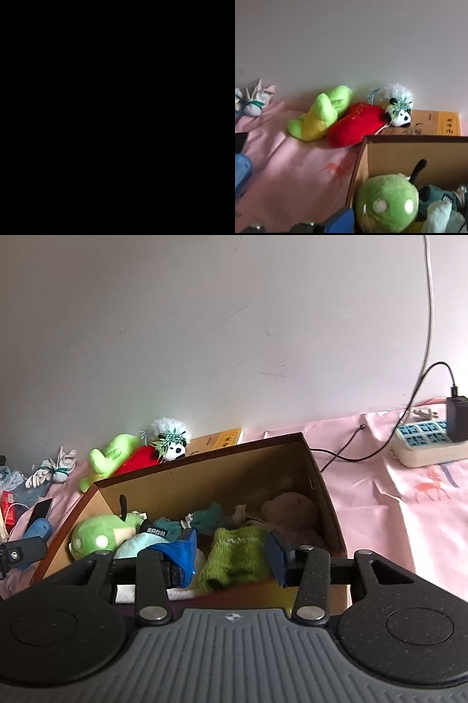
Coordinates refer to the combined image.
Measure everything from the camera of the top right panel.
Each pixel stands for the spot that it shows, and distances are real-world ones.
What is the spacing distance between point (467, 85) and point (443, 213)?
428 mm

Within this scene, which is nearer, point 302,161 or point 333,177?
point 333,177

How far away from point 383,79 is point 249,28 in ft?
1.54

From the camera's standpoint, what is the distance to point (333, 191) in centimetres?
44.2

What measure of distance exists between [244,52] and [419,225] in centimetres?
75.2

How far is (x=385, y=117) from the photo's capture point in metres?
0.58

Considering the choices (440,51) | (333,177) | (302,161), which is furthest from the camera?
(440,51)

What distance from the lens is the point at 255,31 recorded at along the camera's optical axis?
711 mm

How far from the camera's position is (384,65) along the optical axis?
63.2 cm

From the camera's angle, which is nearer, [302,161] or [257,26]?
[302,161]

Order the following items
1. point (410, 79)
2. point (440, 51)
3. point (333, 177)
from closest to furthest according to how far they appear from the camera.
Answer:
point (333, 177) → point (440, 51) → point (410, 79)

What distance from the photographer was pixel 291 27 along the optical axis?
67.0cm

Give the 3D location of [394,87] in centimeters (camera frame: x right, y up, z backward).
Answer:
(10.3, 7.2, -59.4)

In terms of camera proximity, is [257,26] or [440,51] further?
[257,26]

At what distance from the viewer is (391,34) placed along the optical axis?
23.37 inches

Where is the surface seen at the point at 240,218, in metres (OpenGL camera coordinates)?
(-0.207, -0.165, -0.376)

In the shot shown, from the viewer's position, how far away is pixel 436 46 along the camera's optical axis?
568 mm

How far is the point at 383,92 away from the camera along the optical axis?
0.60m

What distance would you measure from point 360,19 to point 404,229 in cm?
51.6

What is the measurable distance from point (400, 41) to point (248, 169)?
463mm

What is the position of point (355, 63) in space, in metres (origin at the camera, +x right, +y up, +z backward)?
(0.008, 0.143, -0.655)

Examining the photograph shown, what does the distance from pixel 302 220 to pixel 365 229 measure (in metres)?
0.16

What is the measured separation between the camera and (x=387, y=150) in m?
0.36
